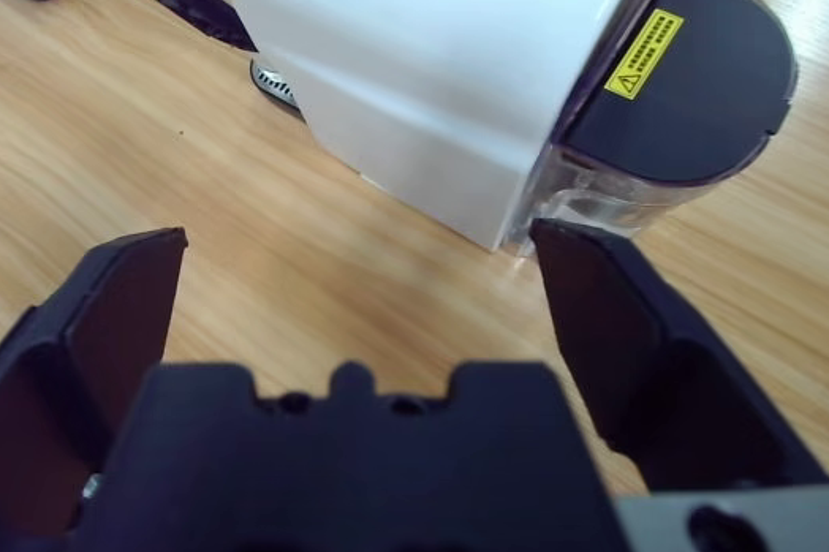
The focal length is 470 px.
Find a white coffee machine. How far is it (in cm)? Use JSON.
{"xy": [418, 24], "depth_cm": 19.2}
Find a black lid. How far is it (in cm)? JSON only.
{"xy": [695, 71], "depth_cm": 19.3}
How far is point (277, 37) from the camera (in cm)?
26.3
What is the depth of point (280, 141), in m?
0.41
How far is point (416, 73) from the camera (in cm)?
21.3
